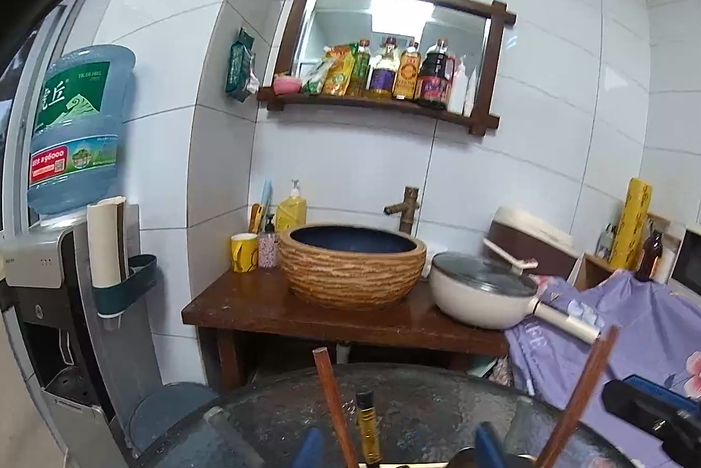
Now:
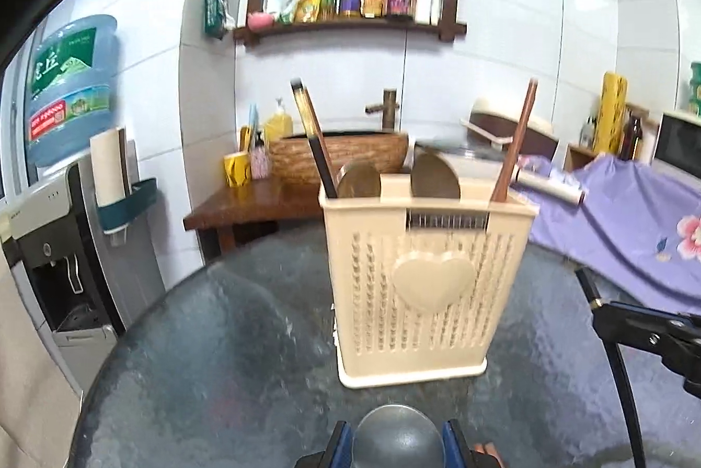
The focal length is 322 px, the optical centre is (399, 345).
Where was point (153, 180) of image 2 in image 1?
[153, 259]
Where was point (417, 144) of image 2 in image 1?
[434, 263]
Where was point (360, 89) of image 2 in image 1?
[381, 180]
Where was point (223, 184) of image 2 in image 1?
[228, 268]
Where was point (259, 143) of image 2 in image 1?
[269, 228]
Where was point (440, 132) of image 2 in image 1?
[459, 242]
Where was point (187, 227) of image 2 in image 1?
[185, 321]
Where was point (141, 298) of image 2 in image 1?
[136, 384]
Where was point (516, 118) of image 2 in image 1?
[538, 235]
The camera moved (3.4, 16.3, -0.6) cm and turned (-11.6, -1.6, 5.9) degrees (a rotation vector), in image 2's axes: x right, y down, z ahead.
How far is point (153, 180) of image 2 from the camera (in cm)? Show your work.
Match in image 1: (153, 259)
Lens distortion: too large to triangulate
Depth by eye ≈ 54.0 cm
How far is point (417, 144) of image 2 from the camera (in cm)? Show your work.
Match in image 1: (434, 263)
Lens distortion: too large to triangulate
Depth by eye ≈ 71.2 cm
